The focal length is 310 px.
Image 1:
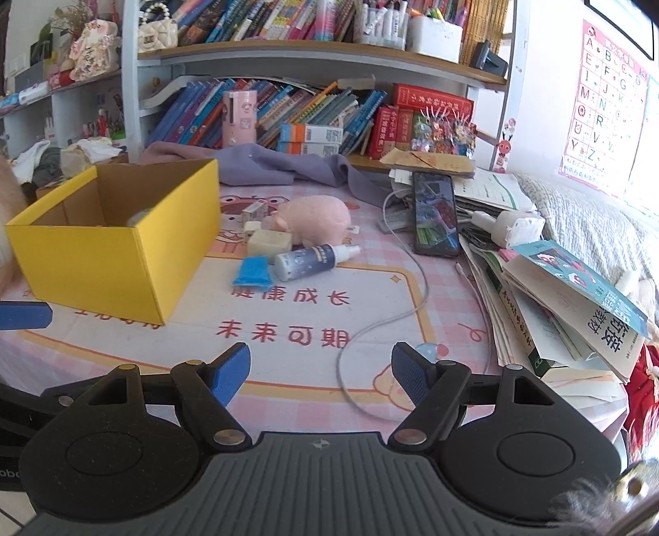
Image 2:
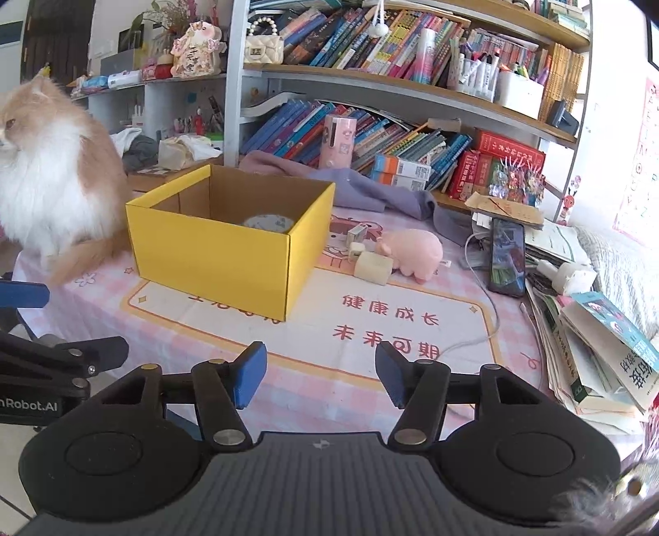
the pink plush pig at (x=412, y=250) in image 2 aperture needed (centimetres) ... 7.5
